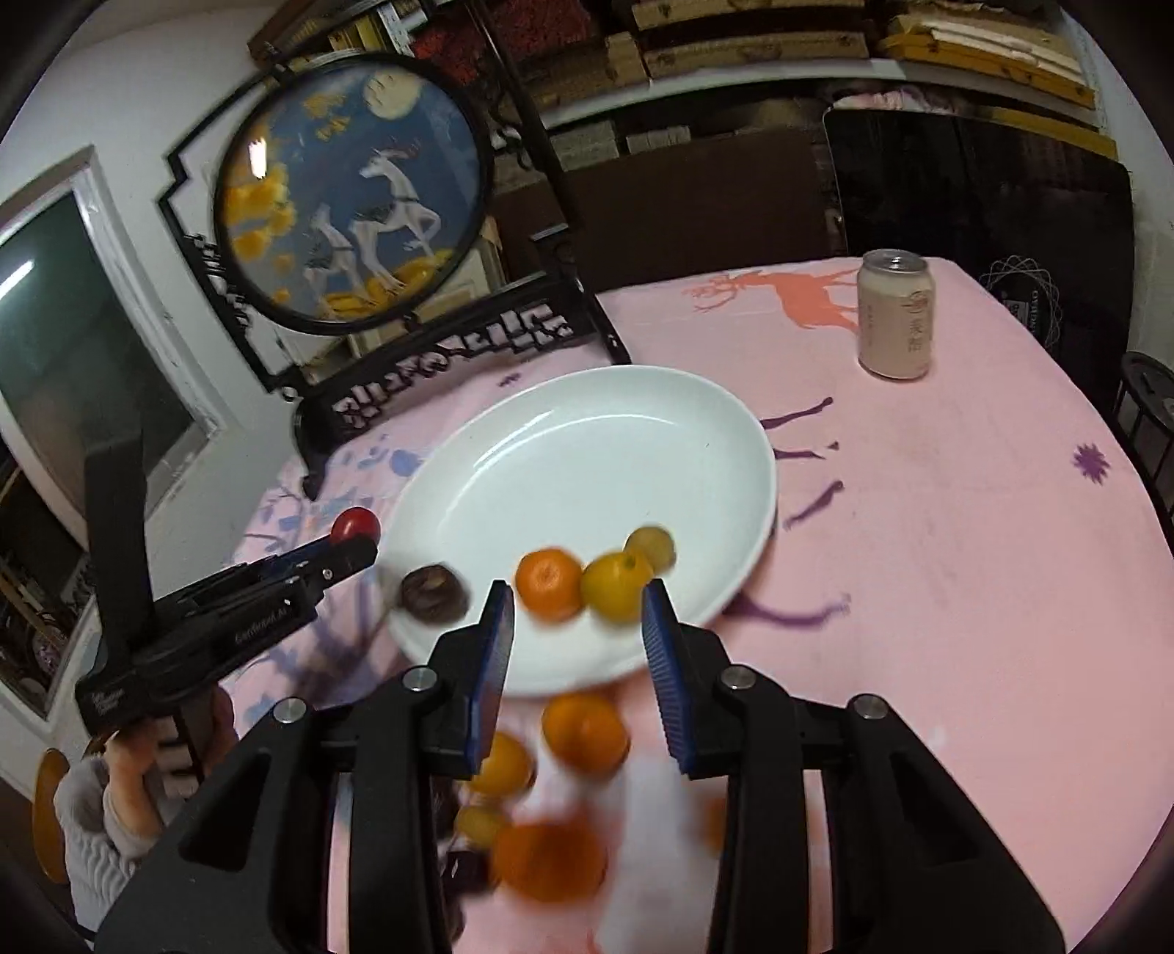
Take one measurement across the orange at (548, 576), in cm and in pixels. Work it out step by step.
Physical span: about 3.9 cm
Opposite edges: (548, 548), (548, 622)
Apparent span = 622 - 548 = 74 px
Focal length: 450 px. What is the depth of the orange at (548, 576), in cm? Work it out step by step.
Distance from the camera = focal length * physical span / apparent span = 450 * 3.9 / 74 = 23.7 cm
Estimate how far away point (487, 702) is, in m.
0.08
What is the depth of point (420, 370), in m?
0.47
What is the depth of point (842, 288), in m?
0.40
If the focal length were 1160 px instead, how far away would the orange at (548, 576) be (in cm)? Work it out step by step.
Distance from the camera = focal length * physical span / apparent span = 1160 * 3.9 / 74 = 61.1 cm
